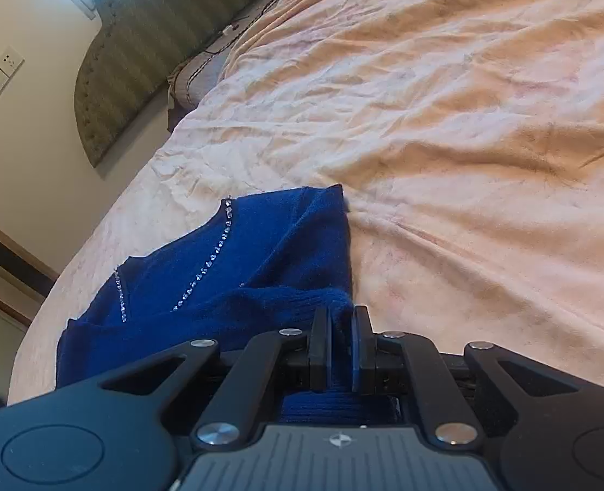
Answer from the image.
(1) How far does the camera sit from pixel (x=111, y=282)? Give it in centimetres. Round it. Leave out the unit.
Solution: 42
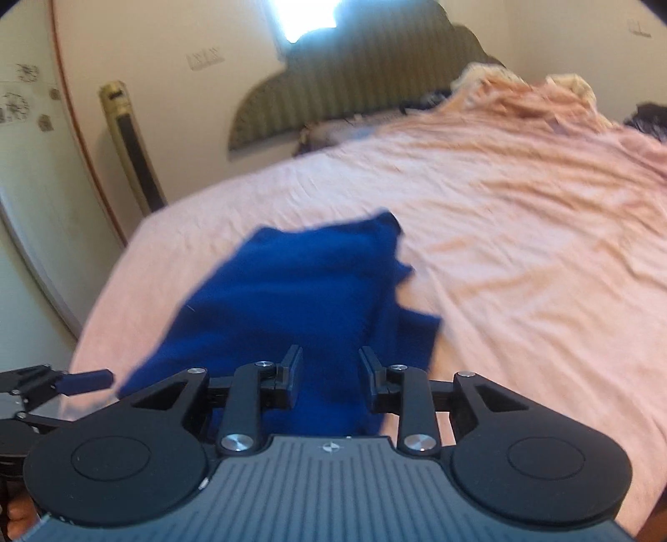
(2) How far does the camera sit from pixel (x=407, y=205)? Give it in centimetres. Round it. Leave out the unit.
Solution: 43
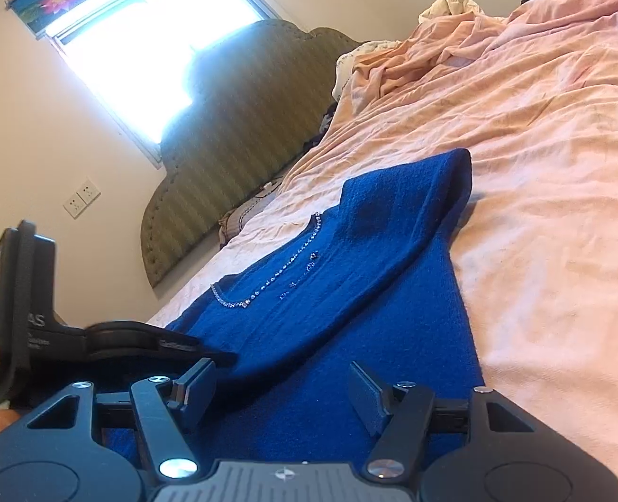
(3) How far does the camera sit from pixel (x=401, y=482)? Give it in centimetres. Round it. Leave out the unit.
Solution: 5
